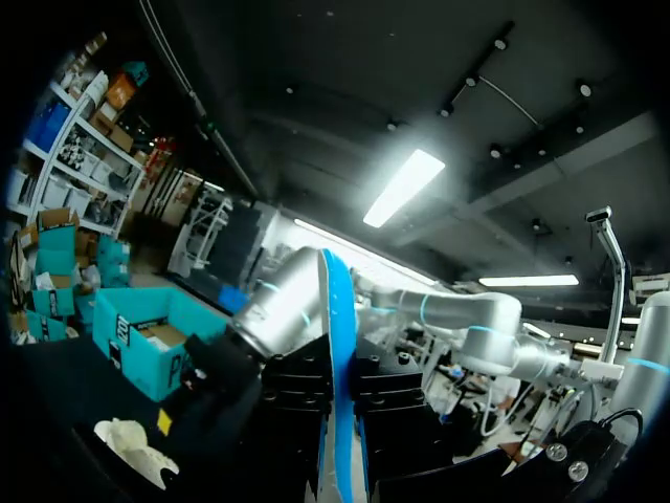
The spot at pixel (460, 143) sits 187.2 cm from the camera.
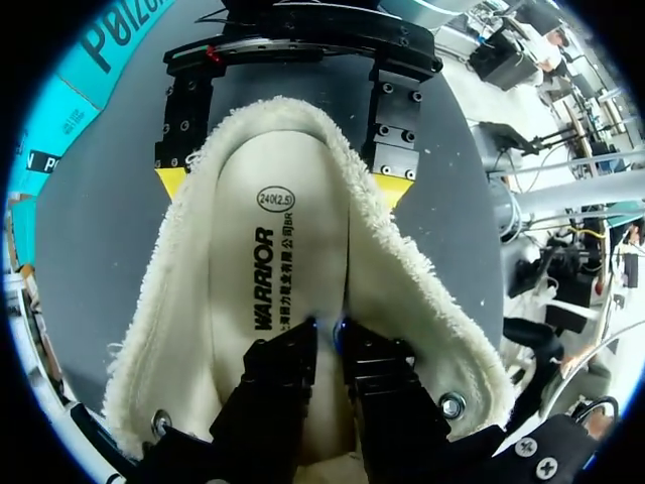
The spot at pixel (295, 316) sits 10.7 cm from the camera.
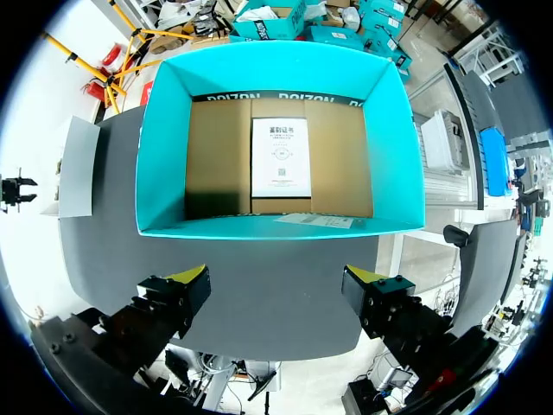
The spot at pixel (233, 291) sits 34.9 cm from the camera.
